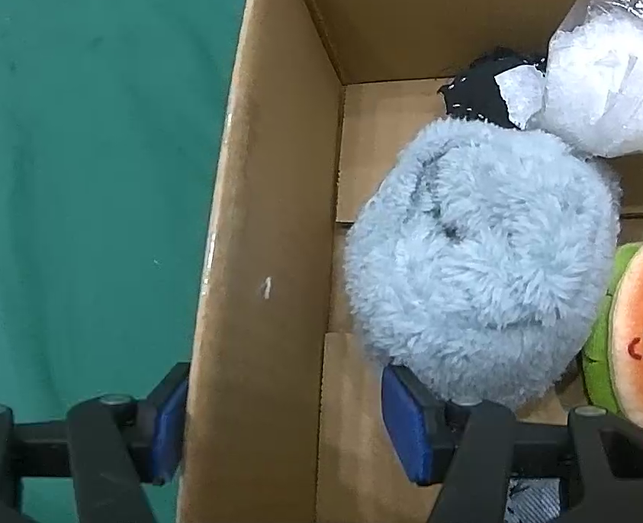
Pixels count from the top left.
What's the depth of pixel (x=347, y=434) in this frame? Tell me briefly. Roughly 19.5 centimeters from the viewpoint.
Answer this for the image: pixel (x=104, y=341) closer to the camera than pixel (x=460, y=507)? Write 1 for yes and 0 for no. 0
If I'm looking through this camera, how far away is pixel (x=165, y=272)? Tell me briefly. Looks like 26.2 centimeters.
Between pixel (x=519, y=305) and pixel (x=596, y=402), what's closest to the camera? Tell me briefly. Looks like pixel (x=519, y=305).
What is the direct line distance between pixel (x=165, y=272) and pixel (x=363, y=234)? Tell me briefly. 13.3 centimeters
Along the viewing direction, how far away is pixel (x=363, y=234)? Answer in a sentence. It's about 16.1 centimeters away.
